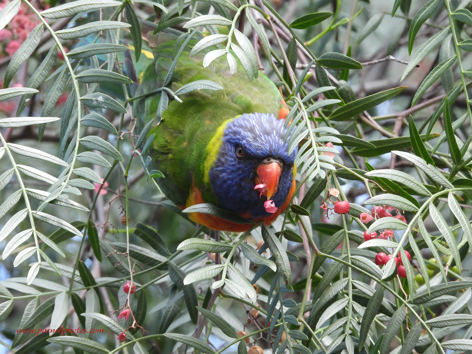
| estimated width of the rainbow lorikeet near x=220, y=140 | 7.7 cm |
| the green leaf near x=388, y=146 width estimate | 0.6 cm |
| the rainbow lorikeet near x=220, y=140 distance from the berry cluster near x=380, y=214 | 9.2 cm |
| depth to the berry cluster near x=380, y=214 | 23.6 cm |
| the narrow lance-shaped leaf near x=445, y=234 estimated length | 2.6 cm |
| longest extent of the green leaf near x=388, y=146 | 4.2 cm |
